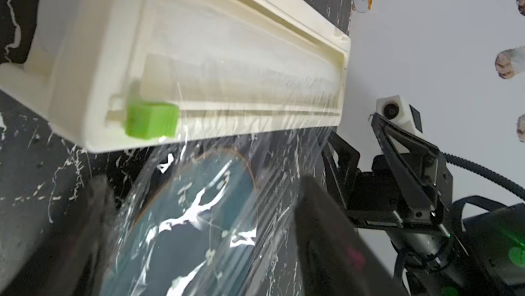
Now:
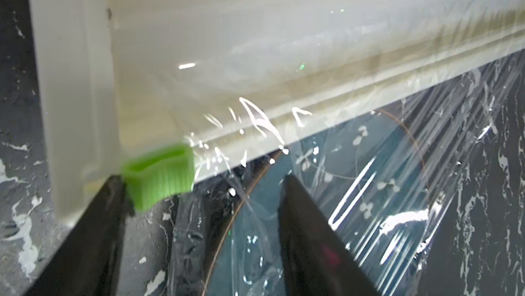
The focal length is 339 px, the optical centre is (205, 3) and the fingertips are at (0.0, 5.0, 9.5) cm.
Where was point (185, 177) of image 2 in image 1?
[169, 128]
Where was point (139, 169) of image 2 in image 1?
[148, 105]
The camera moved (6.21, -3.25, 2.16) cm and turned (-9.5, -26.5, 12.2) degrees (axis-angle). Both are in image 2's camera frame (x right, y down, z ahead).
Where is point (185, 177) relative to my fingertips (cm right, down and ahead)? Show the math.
Same point in image 1: (169, 128)
Lens distortion: small
Without the rotation = (169, 128) rotated by (9.5, 26.5, -12.2) degrees = (351, 61)
Parallax in x = 351 − 185 = 166 px
Pixels from centre = 351 − 205 = 146 px
Depth = (focal length × move right − pixels from centre × move ahead) ÷ parallax = (339 × 6.21 − 146 × 2.16) ÷ 166 = (2105.19 − 315.36) ÷ 166 = 1789.83 ÷ 166 = 10.8 cm
Right of the camera ≈ -0.6 cm
Down from the camera ≈ 5.2 cm
From the fingertips = (right, down, depth) − fingertips = (-0.6, 5.2, 10.8) − (0.0, 5.0, 9.5) = (-0.6, 0.2, 1.3) cm
Is that point where the fingertips would close? maybe
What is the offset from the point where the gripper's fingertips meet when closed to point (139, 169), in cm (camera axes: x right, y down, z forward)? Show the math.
Same point in image 1: (148, 105)
Lens distortion: small
Without the rotation = (148, 105) rotated by (9.5, 26.5, -12.2) degrees = (324, 41)
Parallax in x = 324 − 139 = 185 px
Pixels from centre = 324 − 205 = 119 px
Depth = (focal length × move right − pixels from centre × move ahead) ÷ parallax = (339 × 6.21 − 119 × 2.16) ÷ 185 = (2105.19 − 257.04) ÷ 185 = 1848.15 ÷ 185 = 10.0 cm
Right of the camera ≈ -1.9 cm
Down from the camera ≈ 4.6 cm
From the fingertips = (right, down, depth) − fingertips = (-1.9, 4.6, 10.0) − (0.0, 5.0, 9.5) = (-1.9, -0.4, 0.5) cm
Is that point where the fingertips would close? maybe
